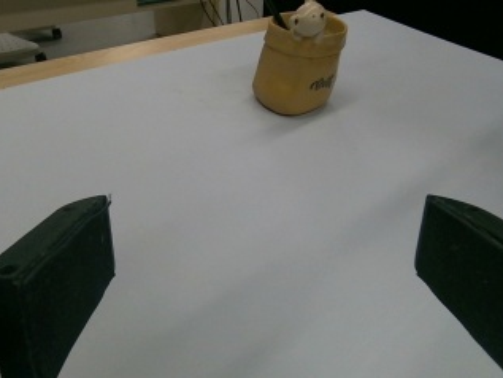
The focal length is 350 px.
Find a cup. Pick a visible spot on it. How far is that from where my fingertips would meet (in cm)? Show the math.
Where the fingertips would meet: at (258, 213), depth ≈ 11.4 cm
Cup: at (299, 67), depth ≈ 31.1 cm
Ahead = object depth - fingertip depth = 31.1 - 11.4 = 19.7 cm
Right of the fingertips ≈ 5.4 cm
Down from the fingertips ≈ -11.9 cm
Distance = √(ahead² + right² + down²) = √(19.7² + 5.4² + (-11.9)²) = 23.6 cm
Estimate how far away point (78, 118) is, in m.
0.32
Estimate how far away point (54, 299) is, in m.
0.07
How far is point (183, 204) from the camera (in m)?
0.25
